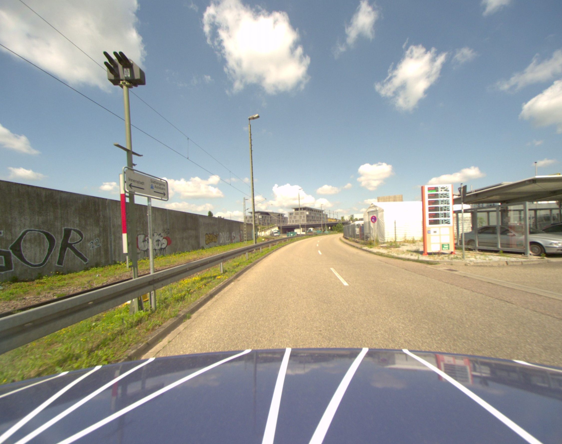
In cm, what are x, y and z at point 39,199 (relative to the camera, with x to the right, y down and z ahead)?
(-1049, -94, 1038)

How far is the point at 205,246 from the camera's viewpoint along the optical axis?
27.0 metres

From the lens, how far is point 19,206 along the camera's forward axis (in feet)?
31.7

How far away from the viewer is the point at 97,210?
13207 millimetres

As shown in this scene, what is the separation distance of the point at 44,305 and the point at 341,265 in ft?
34.8

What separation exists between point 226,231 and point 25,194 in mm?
25183

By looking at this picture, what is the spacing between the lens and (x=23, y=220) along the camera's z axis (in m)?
9.75

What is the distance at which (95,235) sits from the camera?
42.5ft

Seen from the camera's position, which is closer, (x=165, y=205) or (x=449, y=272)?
(x=165, y=205)

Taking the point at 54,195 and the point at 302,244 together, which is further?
the point at 302,244

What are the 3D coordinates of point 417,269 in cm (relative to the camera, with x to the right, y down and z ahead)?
(564, 197, 906)

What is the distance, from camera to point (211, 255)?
19998 mm

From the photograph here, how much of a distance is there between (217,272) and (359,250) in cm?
1276

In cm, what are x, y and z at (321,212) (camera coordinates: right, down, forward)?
(1363, -291, 7475)

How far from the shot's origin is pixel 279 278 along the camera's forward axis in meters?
8.06

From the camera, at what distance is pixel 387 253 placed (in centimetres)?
1456

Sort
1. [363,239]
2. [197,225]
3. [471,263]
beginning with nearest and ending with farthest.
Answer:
[471,263], [363,239], [197,225]

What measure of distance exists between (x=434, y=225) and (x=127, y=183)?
41.6 ft

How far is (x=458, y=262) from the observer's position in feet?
30.3

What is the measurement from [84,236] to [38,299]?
5.89 meters

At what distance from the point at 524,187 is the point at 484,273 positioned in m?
4.67

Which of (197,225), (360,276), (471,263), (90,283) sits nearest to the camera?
(360,276)

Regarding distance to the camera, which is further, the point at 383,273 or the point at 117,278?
the point at 117,278
